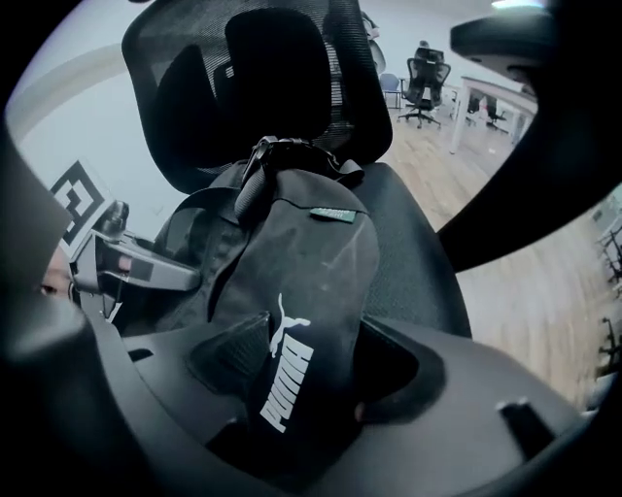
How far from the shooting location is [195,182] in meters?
0.264

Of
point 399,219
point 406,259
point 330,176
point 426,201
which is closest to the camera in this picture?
point 406,259

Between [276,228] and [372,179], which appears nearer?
[276,228]

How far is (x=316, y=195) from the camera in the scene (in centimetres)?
11.9

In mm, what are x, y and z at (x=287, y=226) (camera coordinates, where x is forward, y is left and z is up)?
(115, 20, 16)

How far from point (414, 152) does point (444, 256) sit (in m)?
1.537

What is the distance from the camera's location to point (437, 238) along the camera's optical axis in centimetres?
11.4

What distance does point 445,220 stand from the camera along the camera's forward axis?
63.4cm

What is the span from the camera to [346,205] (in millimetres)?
114

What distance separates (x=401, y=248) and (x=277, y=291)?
0.107 metres

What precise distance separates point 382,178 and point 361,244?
13.0 centimetres

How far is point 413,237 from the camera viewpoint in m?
0.117

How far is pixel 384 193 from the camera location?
15.4 centimetres

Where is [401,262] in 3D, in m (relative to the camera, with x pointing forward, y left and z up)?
(0.108, -0.073, -0.013)

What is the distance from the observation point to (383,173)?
0.600 ft

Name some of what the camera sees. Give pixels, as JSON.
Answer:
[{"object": "white logo", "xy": [293, 375]}]

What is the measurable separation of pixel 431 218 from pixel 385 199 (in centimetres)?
77.3
